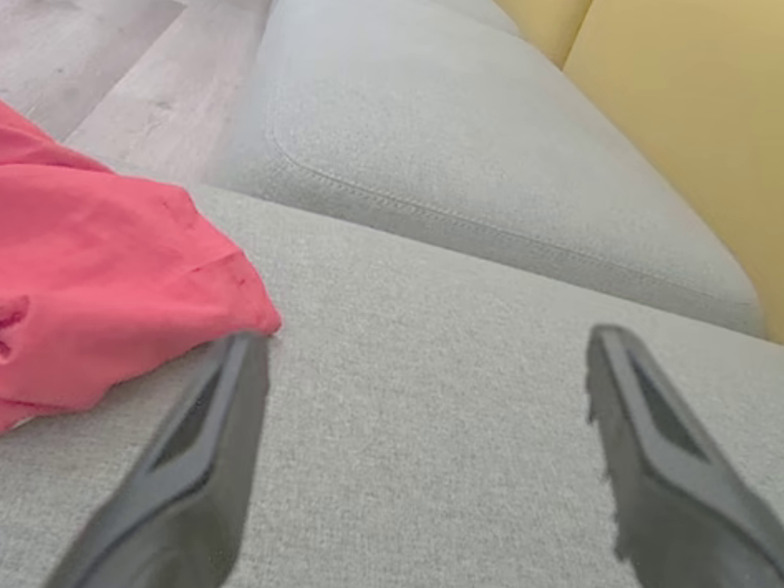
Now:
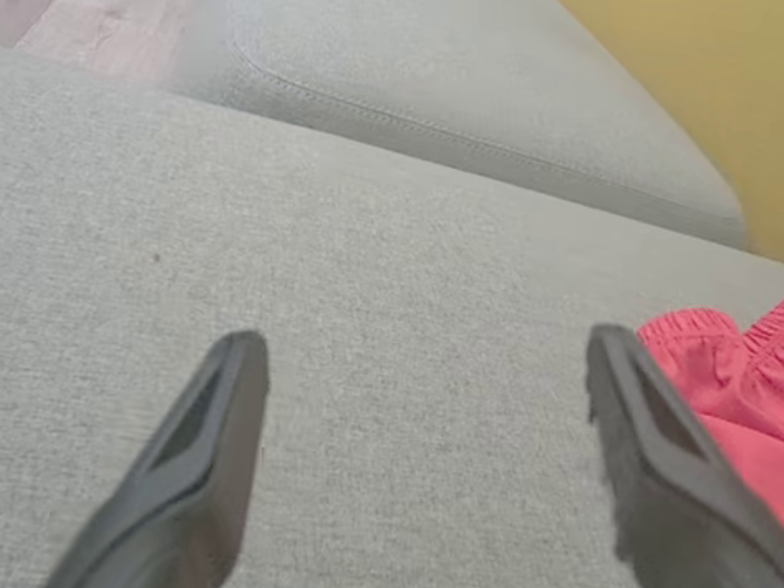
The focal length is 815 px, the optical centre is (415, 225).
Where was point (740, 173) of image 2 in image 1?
[758, 262]
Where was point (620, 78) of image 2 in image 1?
[641, 170]
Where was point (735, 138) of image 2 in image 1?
[752, 228]
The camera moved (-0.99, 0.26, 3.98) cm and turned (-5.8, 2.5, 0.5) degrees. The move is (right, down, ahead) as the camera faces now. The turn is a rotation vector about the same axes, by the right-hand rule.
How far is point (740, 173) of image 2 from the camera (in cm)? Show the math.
Same point in image 1: (758, 262)
Lens distortion: small
With the camera's turn undone = (758, 262) rotated by (5.8, -2.5, -0.5) degrees = (717, 177)
Shift in x = 717 - 740 = -23 px
Pixels from centre = 717 - 415 = 302 px
Depth = (focal length × move right - pixels from centre × move ahead) / shift = (815 × (-0.99) - 302 × 3.98) / (-23) = (-806.85 - 1201.96) / (-23) = -2008.81 / (-23) = 87.3 cm
